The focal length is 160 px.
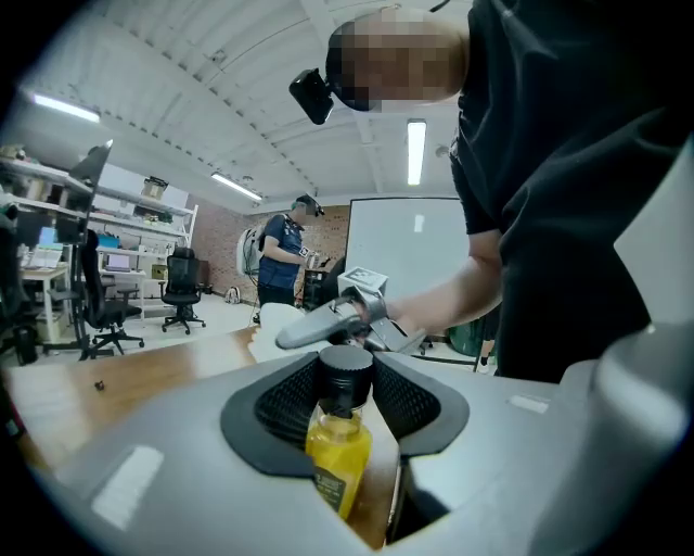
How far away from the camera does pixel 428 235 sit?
1.23 m

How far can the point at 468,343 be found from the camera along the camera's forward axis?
203.3cm

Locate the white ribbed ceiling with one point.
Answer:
(218,88)

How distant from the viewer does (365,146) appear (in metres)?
1.88

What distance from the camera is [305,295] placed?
122.95 inches

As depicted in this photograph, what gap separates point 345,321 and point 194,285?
9.644 feet

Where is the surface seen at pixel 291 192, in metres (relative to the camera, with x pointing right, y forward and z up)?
(-1.409, 3.819, 2.092)

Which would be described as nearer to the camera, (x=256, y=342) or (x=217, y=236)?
(x=256, y=342)

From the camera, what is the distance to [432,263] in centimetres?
120.5

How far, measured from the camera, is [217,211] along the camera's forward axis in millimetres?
4357

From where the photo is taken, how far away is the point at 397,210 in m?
1.35

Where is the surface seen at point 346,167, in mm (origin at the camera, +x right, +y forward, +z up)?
(2, 2736, 1990)

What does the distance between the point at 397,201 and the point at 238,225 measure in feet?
15.40

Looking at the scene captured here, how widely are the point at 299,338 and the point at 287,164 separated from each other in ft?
10.91

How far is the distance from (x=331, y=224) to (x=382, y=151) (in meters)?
1.75

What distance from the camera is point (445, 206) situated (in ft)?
3.90

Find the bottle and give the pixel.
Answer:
(338, 462)

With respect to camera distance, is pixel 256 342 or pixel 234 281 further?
pixel 234 281

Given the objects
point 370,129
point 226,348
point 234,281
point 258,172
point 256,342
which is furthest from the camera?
point 234,281
